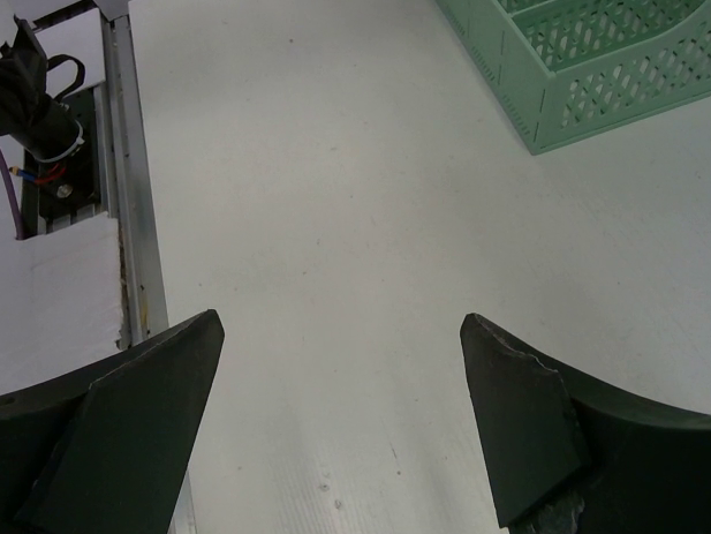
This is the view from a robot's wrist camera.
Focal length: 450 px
1. Distance of the desk rail seen at (135, 222) relative to the surface at (292, 333) in centimeters?
approximately 23.8 cm
2. What distance separates the surface at (292, 333) from the camera in centimeters?
approximately 38.4 cm
3. Does the surface at (167, 77) appear closer to the camera than the desk rail seen at (135, 222) in this picture?
no
4. So is the surface at (371, 57) further from the camera than 32 cm, would you say?
yes
5. How far off is the surface at (25, 526) from whoever took this picture in centimeters?
approximately 6.7 cm
